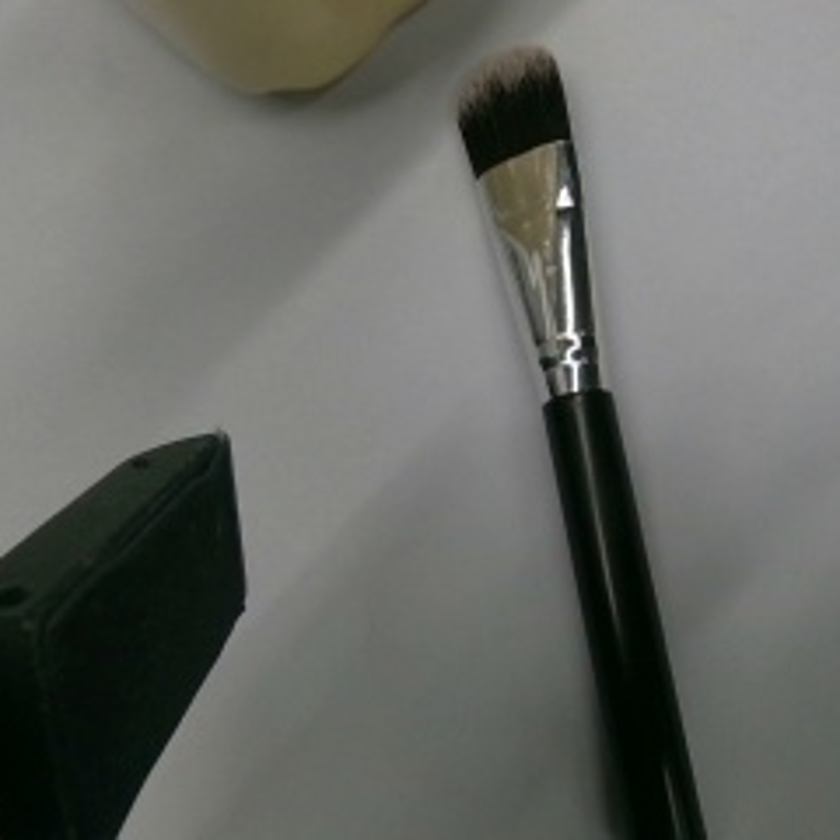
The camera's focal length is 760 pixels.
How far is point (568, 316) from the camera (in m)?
0.130
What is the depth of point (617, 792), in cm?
11.9
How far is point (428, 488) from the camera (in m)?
0.132
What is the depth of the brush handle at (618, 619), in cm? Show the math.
Real span: about 1.1 cm
Edge pixels: (584, 627), (656, 612)
Span in pixels = sqrt((656 - 584)^2 + (627 - 612)^2) = 74 px
Depth = focal length * real span / span in pixels = 760 * 1.1 / 74 = 11.3 cm
